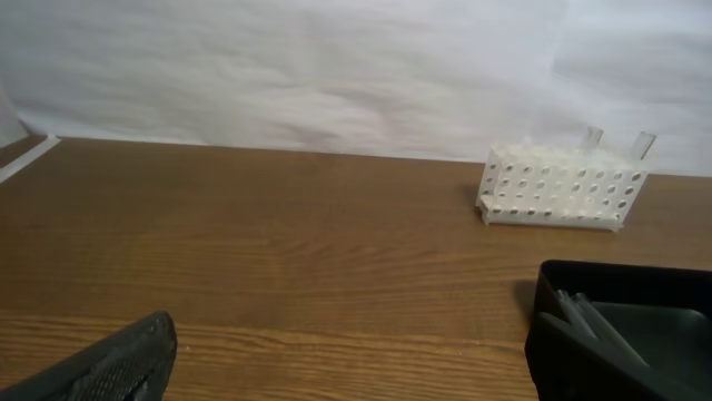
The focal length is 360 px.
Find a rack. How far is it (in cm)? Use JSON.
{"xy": [562, 183], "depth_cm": 43.5}
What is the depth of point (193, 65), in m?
0.569
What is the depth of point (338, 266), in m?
0.380
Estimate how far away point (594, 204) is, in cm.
44.9
